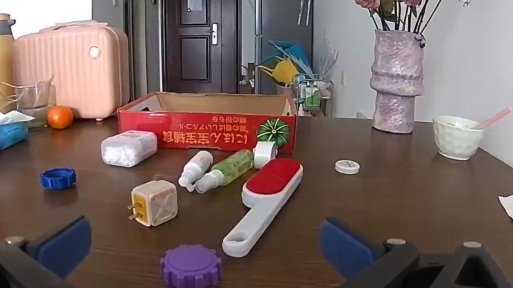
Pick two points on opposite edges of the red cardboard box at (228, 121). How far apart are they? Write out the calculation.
Physical size ≈ 32.1 cm
Edges: (118, 118), (295, 124)
Apparent size = sqrt((295 - 118)^2 + (124 - 118)^2) = 177 px
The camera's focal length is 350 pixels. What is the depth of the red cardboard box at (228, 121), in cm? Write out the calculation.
Depth = focal length * physical size / apparent size = 350 * 32.1 / 177 = 63.5 cm
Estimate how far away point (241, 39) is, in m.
4.87
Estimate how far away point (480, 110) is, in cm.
64.2
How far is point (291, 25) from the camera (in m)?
3.15
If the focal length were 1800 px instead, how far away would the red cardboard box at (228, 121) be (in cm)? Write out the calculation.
Depth = focal length * physical size / apparent size = 1800 * 32.1 / 177 = 326.4 cm
